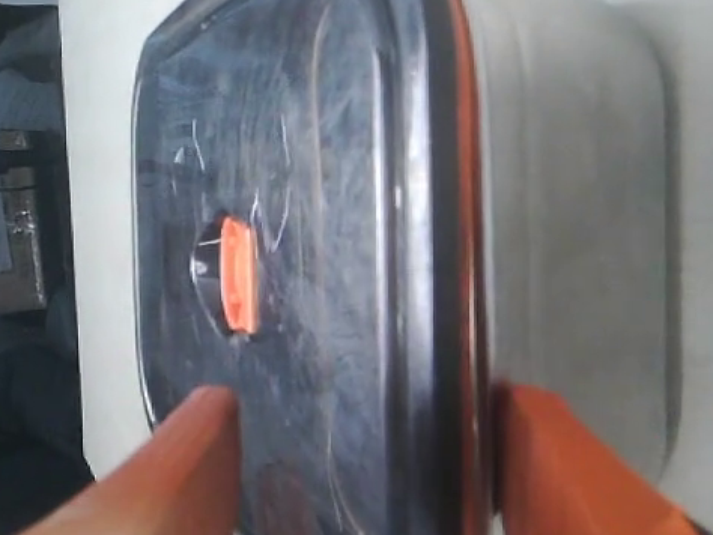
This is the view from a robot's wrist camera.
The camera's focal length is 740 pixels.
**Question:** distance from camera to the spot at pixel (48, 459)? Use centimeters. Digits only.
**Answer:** 102.4

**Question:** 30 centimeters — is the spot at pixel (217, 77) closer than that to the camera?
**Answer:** Yes.

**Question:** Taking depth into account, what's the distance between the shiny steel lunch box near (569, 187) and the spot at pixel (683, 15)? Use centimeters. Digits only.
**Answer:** 5.2

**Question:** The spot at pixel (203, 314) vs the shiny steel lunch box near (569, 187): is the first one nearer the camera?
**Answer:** No.

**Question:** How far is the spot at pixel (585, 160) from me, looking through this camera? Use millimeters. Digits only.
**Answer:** 144

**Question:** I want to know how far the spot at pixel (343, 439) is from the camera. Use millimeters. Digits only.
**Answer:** 134

